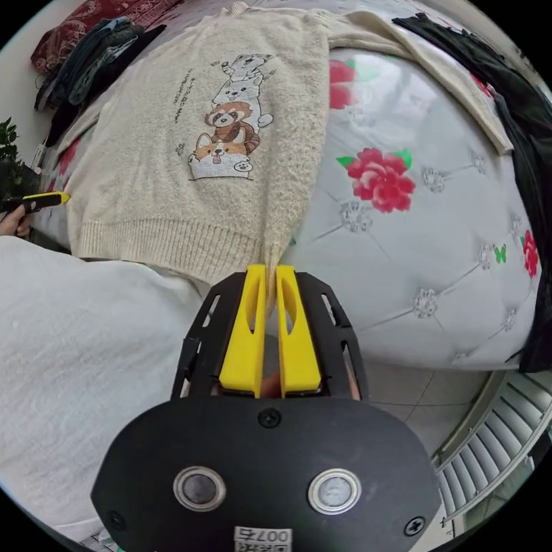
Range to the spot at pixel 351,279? 0.193 meters
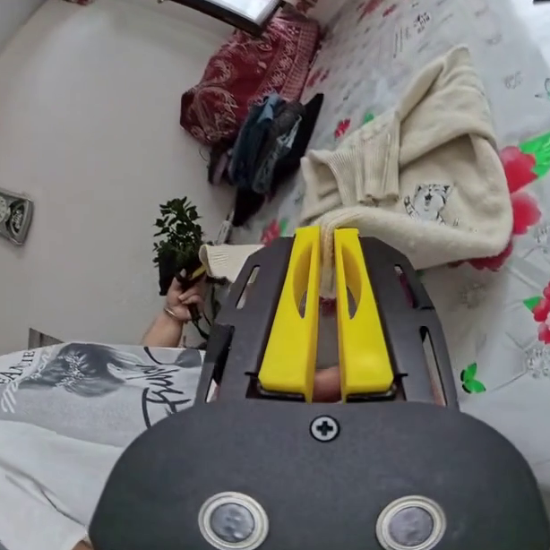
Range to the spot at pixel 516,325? 0.196 meters
